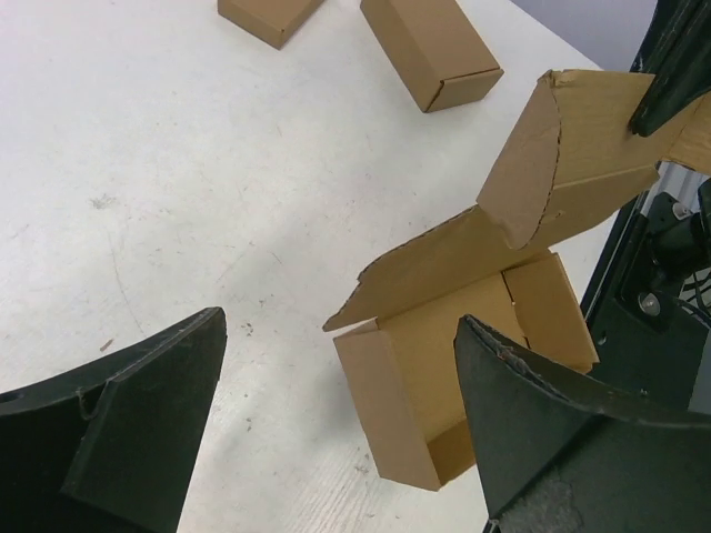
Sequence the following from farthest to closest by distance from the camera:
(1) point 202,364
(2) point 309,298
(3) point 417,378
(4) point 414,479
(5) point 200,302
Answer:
(2) point 309,298, (5) point 200,302, (3) point 417,378, (4) point 414,479, (1) point 202,364

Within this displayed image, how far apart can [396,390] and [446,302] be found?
0.107 metres

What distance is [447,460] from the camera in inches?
10.11

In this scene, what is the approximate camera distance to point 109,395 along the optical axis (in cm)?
8.0

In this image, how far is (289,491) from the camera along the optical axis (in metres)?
0.342

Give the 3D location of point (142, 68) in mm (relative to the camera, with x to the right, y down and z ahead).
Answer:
(-217, -210, 446)

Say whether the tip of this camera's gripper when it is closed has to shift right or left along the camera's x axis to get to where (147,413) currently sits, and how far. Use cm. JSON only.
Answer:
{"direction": "left", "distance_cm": 4.0}

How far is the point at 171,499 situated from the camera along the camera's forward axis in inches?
4.24

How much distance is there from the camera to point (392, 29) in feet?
1.696

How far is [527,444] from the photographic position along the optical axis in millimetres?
85

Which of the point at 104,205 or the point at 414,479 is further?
the point at 104,205

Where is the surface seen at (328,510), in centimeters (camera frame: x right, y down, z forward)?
(-2.0, 19.0, 34.5)

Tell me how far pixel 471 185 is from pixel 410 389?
296 mm

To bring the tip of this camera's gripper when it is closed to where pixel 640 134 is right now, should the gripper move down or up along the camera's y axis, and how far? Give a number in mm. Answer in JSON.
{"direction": "up", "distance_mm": 80}

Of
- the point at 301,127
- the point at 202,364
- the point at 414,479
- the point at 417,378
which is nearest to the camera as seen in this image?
the point at 202,364

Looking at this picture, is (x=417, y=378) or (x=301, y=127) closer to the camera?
(x=417, y=378)

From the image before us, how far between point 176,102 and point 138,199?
4.58 inches

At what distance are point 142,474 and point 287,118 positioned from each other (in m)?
0.431

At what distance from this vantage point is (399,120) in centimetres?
51.0

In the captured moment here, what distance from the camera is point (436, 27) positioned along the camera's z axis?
50.8 cm

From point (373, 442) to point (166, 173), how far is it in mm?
313

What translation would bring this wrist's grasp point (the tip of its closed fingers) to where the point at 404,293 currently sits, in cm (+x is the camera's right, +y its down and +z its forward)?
(3.4, -0.5, 9.5)

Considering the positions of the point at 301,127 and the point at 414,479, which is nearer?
the point at 414,479

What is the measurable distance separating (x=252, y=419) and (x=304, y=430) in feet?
0.144

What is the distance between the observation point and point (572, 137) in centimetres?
16.5

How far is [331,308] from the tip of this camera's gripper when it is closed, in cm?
25.8

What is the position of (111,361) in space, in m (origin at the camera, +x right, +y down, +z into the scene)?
(-0.053, 0.020, 0.096)
